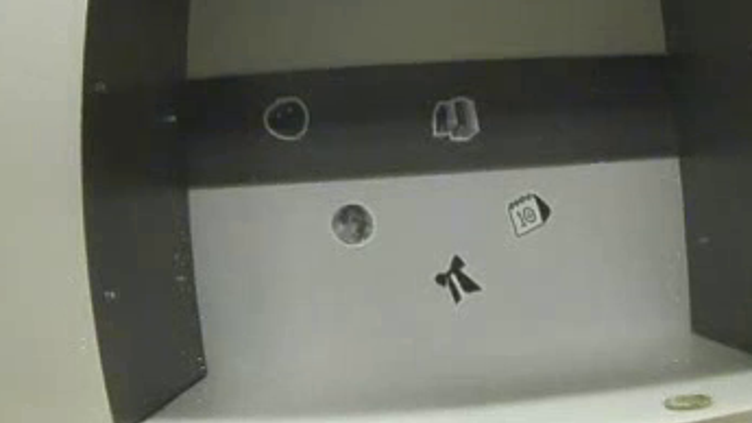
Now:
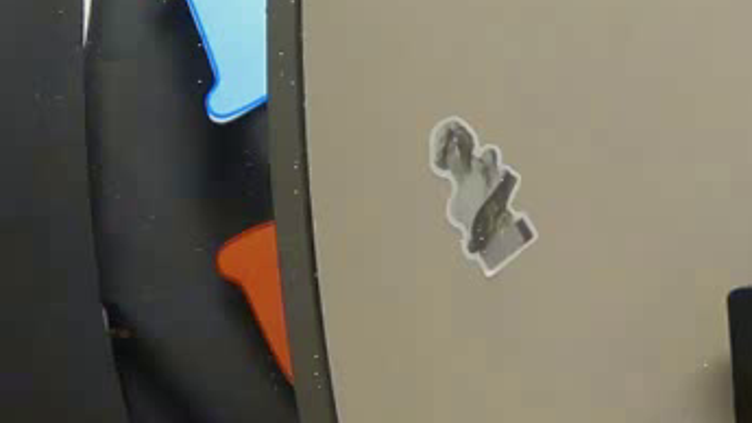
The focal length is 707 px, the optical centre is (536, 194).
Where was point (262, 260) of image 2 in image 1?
hidden
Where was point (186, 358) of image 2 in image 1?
hidden
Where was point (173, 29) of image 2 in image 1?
out of view
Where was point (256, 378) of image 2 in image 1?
hidden
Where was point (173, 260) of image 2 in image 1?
hidden
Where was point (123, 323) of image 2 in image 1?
out of view
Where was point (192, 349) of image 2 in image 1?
hidden
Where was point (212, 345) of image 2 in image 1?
hidden
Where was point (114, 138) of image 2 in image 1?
out of view
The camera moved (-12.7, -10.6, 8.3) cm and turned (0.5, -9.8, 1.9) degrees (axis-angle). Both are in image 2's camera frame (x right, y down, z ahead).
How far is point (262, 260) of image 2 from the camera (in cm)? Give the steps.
Same point in image 1: hidden, so can't triangulate
Estimated depth ≈ 88.2 cm
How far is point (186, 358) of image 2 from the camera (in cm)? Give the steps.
Same point in image 1: hidden, so can't triangulate
Estimated depth ≈ 87.0 cm
